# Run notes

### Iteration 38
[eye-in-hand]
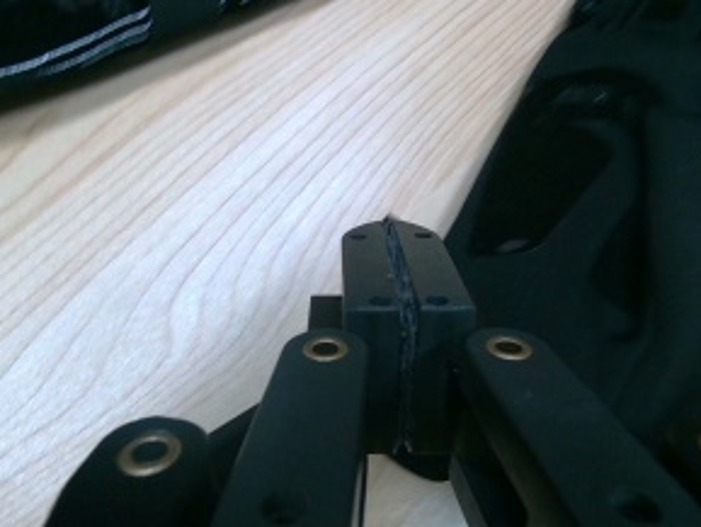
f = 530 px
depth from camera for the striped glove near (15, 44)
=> 15.0 centimetres
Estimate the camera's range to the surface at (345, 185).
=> 15.1 centimetres
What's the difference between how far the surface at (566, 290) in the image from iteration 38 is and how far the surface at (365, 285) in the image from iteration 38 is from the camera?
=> 4.8 centimetres

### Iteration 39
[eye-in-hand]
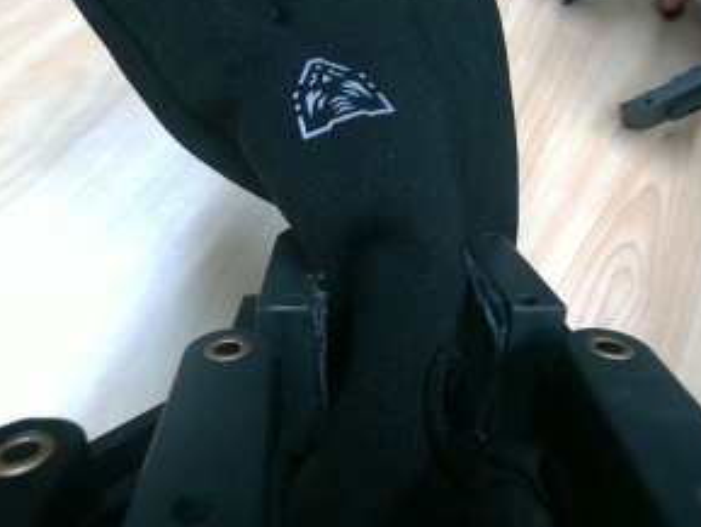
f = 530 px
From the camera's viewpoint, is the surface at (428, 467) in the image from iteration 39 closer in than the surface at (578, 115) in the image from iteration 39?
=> yep
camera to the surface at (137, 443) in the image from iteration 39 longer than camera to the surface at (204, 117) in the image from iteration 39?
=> nope
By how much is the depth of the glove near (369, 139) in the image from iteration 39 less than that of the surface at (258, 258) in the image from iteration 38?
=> 4.7 centimetres
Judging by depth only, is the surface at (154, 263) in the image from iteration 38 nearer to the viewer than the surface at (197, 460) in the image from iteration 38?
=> nope
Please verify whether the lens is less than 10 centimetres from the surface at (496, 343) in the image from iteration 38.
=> yep
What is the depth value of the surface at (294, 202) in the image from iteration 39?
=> 9.4 centimetres
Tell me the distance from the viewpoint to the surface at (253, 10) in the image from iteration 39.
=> 9.7 centimetres
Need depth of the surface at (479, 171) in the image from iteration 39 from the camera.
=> 12.0 centimetres
